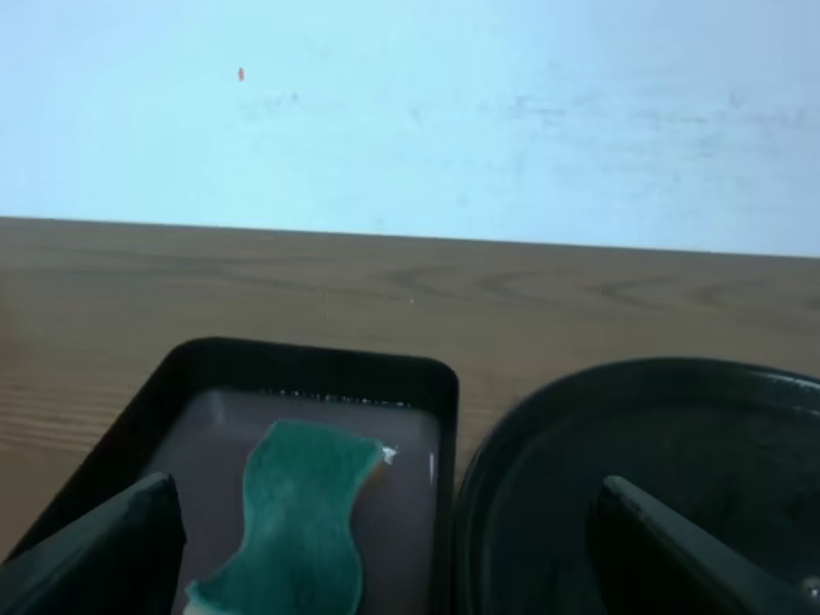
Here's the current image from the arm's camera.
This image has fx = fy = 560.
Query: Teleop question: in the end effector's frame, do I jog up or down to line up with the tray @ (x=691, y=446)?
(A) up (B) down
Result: B
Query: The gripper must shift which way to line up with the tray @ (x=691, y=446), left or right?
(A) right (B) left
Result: A
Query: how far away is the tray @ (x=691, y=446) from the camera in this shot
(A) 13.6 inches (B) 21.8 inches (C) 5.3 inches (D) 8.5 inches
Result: A
